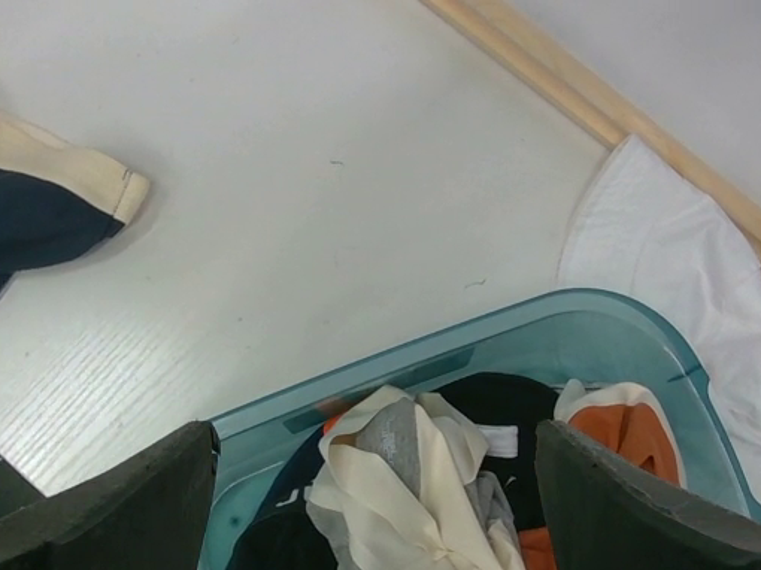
What's the horizontal offset of the teal bin at (582, 334) from the tool tip in this view? Give it in metres. Round it. -> right by 0.13 metres
For alignment with the white cloth at (658, 249), what lateral step should the arm take? Give it in metres. Round it. -> right by 0.20 metres
Distance the end effector must still advance to come level with the white cloth at (658, 249)? Give it in metres. Round it. -> 0.27 metres
how far till the fingertips are even with the teal bin at (582, 334)
Give it in metres. Round it. -> 0.19 metres
